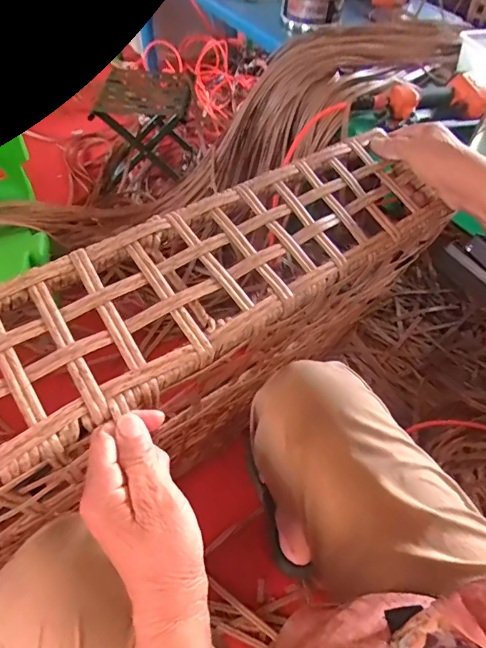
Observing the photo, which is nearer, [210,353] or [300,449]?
[210,353]

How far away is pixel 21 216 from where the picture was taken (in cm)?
92.1

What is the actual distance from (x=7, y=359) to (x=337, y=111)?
770 millimetres

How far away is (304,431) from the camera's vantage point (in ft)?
1.444

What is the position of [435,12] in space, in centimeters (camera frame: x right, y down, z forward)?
(51.8, -84.0, 117.8)

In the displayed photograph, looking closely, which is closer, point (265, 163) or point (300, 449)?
point (300, 449)

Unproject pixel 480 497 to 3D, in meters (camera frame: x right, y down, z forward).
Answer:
(0.479, 0.351, 0.882)

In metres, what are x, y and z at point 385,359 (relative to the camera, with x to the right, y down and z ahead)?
(0.354, 0.088, 1.084)

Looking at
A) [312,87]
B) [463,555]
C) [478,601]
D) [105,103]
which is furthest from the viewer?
[105,103]

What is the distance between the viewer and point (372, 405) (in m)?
0.448

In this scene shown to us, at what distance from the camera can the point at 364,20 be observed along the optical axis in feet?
3.956

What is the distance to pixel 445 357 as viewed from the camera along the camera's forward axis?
1.079 metres

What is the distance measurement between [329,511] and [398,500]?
6.4 cm

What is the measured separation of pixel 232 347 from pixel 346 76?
790 millimetres

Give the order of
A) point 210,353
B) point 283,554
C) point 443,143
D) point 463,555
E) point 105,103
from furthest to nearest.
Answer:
point 105,103, point 283,554, point 443,143, point 463,555, point 210,353

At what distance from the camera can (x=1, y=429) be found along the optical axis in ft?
2.962

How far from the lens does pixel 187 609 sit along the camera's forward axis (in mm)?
255

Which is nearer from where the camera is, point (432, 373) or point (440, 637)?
point (440, 637)

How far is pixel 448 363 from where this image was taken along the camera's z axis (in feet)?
3.523

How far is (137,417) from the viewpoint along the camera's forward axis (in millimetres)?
297

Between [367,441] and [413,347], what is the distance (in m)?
0.749

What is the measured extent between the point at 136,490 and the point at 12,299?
0.557 feet

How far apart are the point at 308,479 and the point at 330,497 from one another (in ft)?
0.088
